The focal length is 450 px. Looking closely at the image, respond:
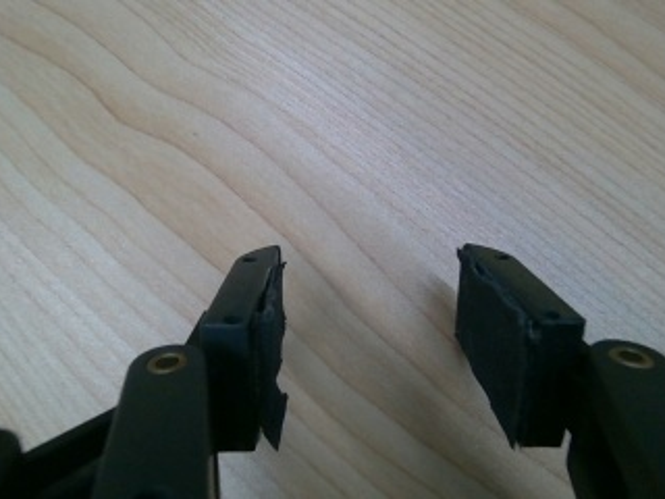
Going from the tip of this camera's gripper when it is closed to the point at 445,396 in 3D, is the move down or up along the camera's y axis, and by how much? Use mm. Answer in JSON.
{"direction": "down", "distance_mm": 29}

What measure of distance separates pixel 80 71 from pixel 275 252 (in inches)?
3.86

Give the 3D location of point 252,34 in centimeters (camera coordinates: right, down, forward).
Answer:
(-2.5, -6.7, 14.0)

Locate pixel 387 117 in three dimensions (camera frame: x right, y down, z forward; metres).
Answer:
(0.016, -0.038, 0.130)

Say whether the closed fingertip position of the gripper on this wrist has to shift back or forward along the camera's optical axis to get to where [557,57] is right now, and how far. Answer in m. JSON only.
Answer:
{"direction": "forward", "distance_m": 0.020}

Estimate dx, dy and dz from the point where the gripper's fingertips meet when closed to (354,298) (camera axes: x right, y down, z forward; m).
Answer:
(-0.004, 0.006, 0.003)

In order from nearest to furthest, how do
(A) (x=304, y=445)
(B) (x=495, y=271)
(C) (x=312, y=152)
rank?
1. (B) (x=495, y=271)
2. (A) (x=304, y=445)
3. (C) (x=312, y=152)

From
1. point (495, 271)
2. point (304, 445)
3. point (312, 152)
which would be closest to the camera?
point (495, 271)

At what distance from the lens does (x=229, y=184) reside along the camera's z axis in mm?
126

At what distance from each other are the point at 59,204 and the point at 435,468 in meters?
0.121

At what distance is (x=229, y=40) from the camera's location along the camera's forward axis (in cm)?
14.0

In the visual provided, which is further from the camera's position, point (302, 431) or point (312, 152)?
point (312, 152)

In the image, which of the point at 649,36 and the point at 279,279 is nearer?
the point at 279,279

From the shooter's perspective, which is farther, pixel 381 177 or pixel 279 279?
pixel 381 177

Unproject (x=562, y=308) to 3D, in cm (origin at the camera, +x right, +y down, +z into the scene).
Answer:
(3.5, 0.9, 6.8)

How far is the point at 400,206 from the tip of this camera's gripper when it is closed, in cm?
2.2

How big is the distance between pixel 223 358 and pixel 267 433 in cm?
1.8

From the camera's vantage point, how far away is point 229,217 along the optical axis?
0.123 metres

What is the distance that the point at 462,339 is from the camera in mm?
106

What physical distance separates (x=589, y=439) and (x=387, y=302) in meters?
0.058

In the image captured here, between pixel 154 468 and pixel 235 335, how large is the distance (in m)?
0.022

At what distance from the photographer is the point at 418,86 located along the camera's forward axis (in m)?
0.132

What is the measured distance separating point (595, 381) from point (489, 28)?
115 millimetres

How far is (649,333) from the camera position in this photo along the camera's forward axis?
0.362ft

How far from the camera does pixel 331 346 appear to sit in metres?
0.112

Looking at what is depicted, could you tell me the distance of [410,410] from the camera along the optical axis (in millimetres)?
107

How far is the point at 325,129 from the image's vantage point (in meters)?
0.129
